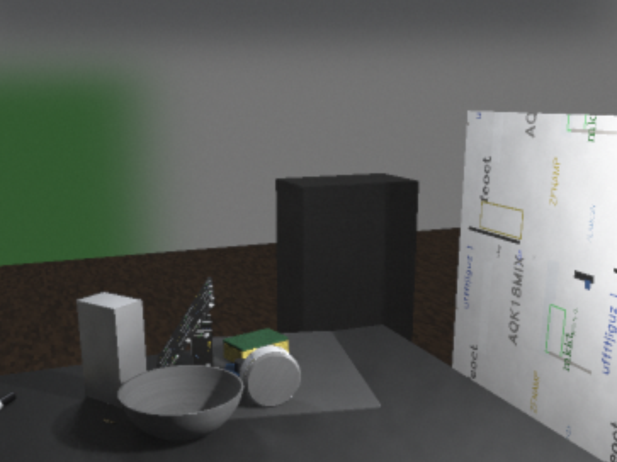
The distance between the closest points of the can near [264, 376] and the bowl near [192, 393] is 1.5 cm.
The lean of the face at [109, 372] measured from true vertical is 0°.
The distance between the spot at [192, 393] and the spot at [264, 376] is 10.7 cm.
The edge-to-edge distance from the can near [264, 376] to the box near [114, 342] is 14.5 cm.
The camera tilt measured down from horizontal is 11°.
